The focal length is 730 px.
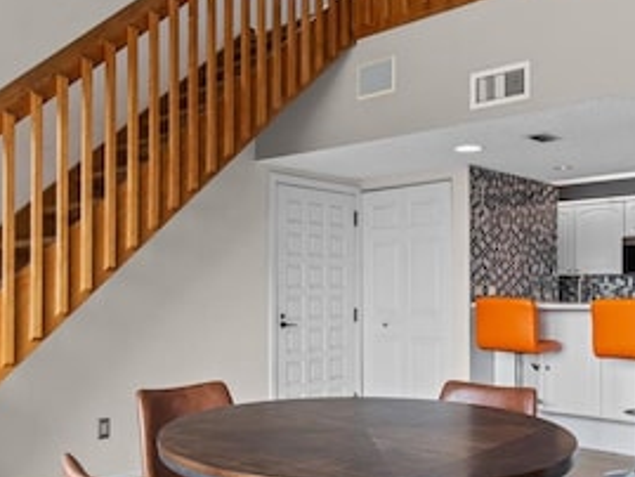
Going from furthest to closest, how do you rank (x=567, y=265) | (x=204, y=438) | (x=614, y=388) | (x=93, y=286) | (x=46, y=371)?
1. (x=567, y=265)
2. (x=614, y=388)
3. (x=46, y=371)
4. (x=93, y=286)
5. (x=204, y=438)

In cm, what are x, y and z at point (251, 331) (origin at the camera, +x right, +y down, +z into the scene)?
(-48, 69, 525)

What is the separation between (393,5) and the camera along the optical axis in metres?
4.41

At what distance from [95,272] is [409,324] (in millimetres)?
3149

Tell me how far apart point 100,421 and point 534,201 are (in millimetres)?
4316

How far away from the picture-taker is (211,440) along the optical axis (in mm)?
2006

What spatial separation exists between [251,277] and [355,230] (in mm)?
1269

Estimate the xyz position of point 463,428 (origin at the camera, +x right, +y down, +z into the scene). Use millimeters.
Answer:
(447, 584, 2183)

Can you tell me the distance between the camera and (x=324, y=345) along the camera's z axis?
230 inches

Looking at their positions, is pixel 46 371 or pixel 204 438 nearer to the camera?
pixel 204 438

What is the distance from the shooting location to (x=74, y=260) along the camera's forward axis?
10.7 ft

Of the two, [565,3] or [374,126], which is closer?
[565,3]

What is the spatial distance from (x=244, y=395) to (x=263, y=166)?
1.66 meters

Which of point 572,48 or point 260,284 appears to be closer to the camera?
point 572,48

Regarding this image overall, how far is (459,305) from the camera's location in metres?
5.62

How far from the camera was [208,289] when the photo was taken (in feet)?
16.4

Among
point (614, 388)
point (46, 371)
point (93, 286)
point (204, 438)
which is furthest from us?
point (614, 388)

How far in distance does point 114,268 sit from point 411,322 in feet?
10.0

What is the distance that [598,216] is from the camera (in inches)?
278

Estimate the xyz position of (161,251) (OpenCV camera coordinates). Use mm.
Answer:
(-1011, 98, 4754)

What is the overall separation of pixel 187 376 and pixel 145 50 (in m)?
2.10

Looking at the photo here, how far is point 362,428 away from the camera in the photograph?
7.17 ft

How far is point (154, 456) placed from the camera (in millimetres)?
2551
